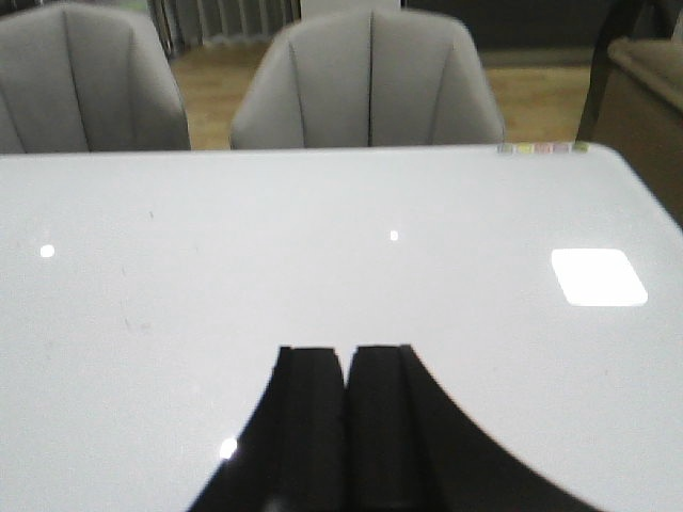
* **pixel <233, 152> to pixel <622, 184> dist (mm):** 590
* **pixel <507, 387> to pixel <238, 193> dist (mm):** 456
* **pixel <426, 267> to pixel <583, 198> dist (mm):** 262
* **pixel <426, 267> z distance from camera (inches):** 24
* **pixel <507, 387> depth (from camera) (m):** 0.47
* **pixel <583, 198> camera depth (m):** 0.71
